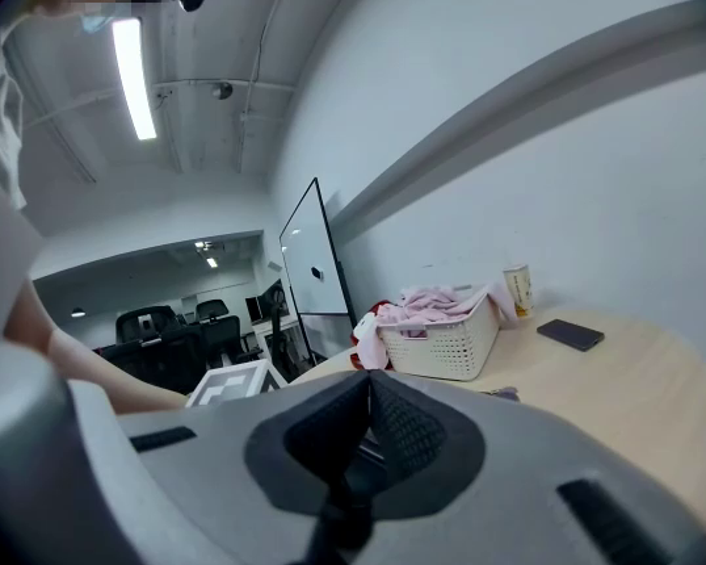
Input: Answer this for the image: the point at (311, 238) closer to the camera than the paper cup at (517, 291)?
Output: No.
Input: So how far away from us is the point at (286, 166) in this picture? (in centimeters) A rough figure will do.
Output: I'd say 201 cm.
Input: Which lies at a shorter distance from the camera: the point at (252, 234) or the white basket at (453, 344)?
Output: The white basket at (453, 344), it seems.
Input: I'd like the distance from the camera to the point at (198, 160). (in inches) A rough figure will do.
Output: Looks like 92 in.
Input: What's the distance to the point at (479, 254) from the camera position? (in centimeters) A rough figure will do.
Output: Estimated at 70 cm.
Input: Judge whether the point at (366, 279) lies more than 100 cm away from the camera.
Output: Yes.
